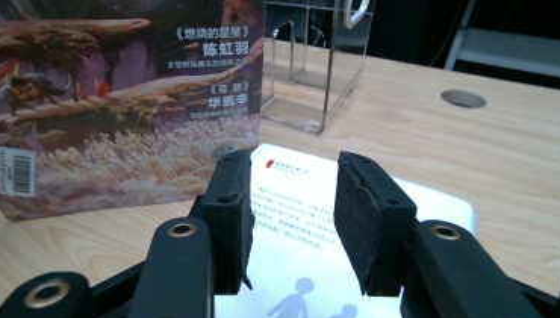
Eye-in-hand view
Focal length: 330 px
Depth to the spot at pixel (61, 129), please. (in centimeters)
I'd say 19.9 centimeters.
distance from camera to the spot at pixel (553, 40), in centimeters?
Close to 146.7 centimeters.
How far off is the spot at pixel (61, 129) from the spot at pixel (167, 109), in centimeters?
About 6.6 centimeters.
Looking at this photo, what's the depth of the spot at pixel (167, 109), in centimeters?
21.5 centimeters from the camera.
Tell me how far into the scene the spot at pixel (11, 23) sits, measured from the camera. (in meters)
Around 0.162 meters.
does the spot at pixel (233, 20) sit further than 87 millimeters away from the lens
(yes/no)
Yes
